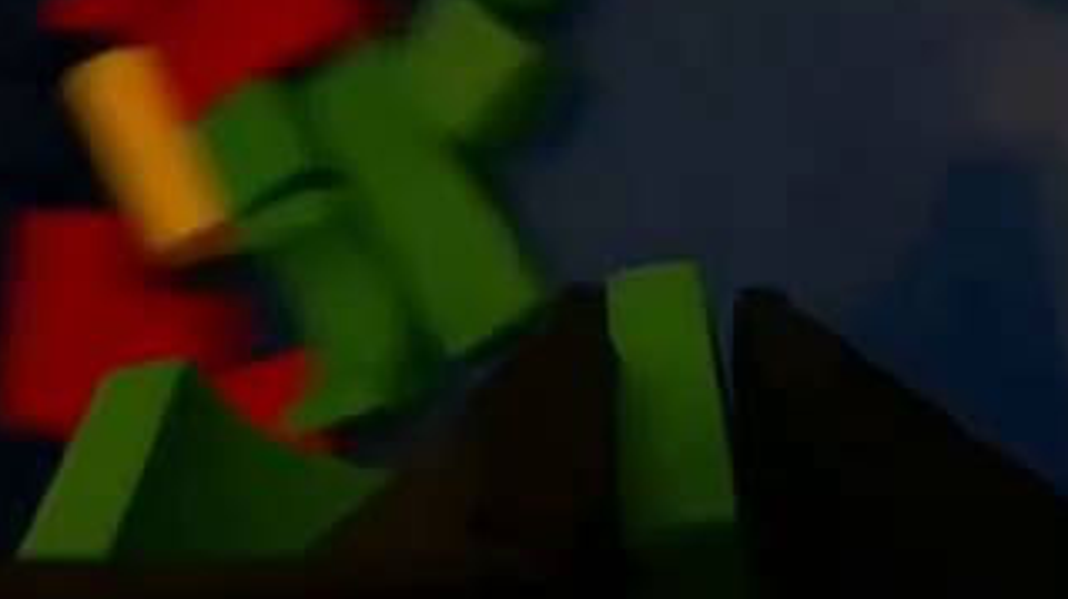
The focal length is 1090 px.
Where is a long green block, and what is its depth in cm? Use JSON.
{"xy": [433, 222], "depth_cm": 28.9}
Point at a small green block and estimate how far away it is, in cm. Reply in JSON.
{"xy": [480, 68], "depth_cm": 27.7}
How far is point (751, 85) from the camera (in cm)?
27.9
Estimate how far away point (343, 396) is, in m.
0.282
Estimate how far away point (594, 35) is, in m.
0.297
